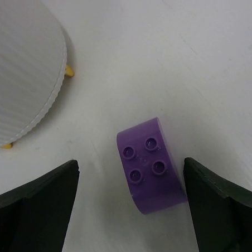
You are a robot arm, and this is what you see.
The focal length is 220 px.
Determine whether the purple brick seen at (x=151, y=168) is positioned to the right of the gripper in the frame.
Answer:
Yes.
